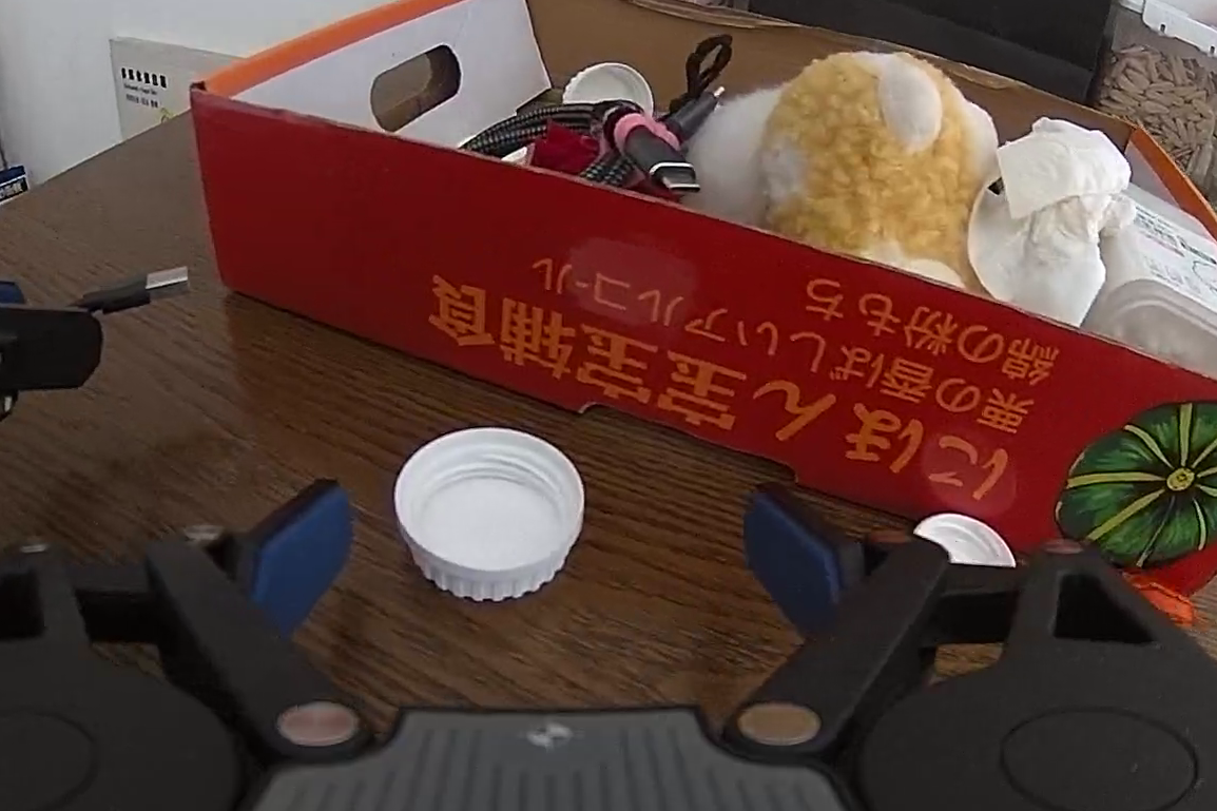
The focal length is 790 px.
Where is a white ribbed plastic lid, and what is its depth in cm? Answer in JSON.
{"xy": [488, 505], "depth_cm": 17.0}
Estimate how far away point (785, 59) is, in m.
0.355
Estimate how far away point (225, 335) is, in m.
0.234
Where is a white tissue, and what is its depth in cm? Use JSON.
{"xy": [1034, 238], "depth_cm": 16.2}
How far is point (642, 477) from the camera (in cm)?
19.8
